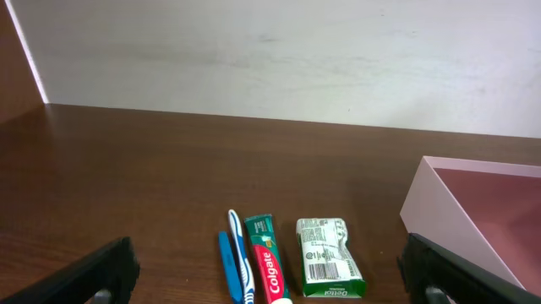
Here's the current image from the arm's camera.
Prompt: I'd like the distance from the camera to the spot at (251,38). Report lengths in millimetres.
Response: About 553 millimetres

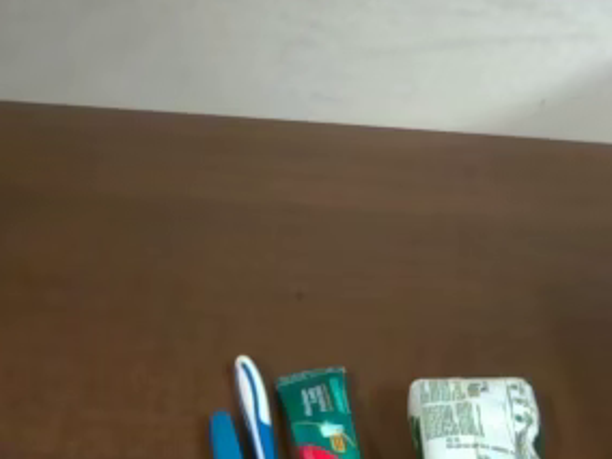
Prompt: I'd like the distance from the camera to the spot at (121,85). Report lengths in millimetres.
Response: About 640 millimetres

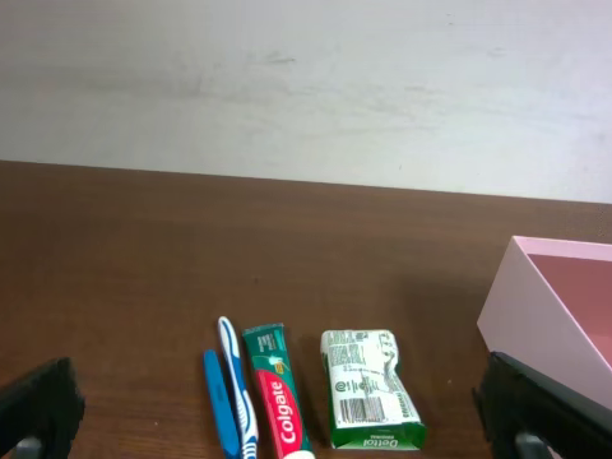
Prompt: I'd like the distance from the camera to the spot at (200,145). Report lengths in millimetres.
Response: About 612 millimetres

